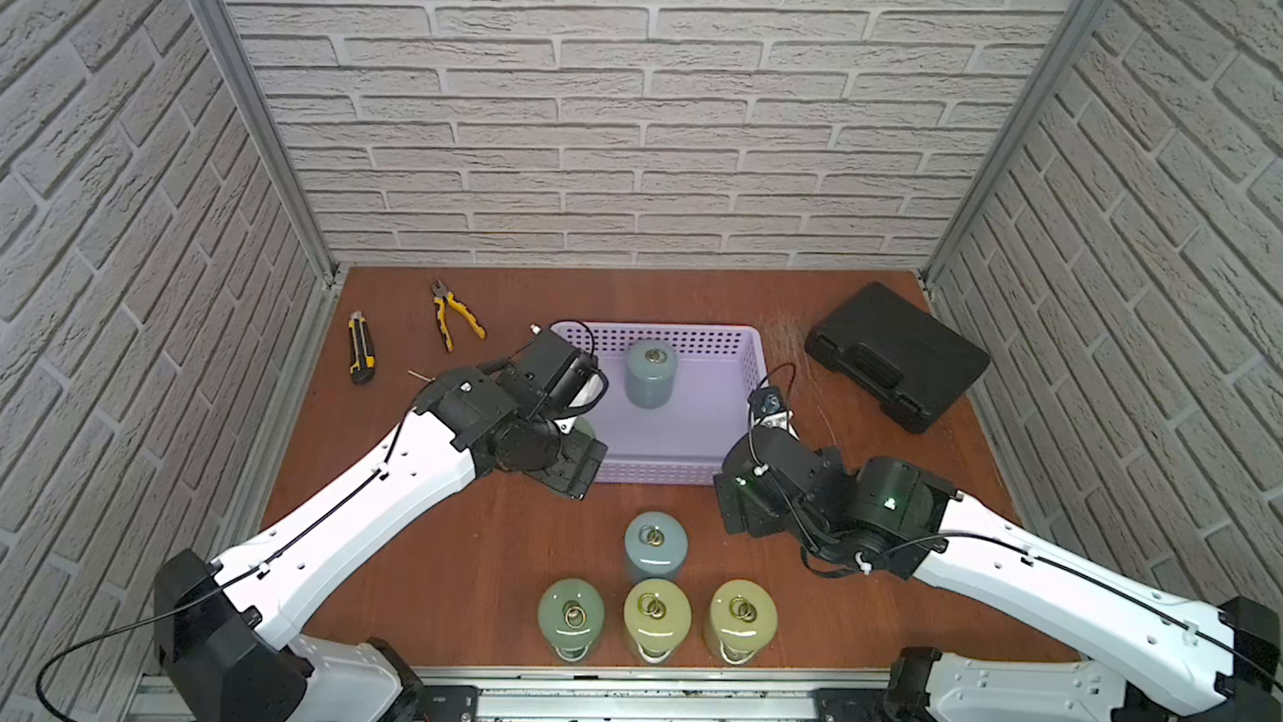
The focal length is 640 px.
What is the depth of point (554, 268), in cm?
126.6
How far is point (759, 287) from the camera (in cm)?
121.8
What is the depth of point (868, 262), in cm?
126.3
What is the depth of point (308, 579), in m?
0.42
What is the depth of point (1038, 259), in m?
0.98
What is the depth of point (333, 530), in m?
0.44
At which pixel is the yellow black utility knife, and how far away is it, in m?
(361, 349), 1.089 m
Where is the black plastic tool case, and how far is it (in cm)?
(907, 365), 102.3 cm
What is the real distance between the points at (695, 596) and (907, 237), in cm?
81.8
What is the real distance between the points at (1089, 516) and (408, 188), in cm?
116.0
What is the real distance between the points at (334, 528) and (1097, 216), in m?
1.00
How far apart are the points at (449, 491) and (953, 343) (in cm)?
90.9
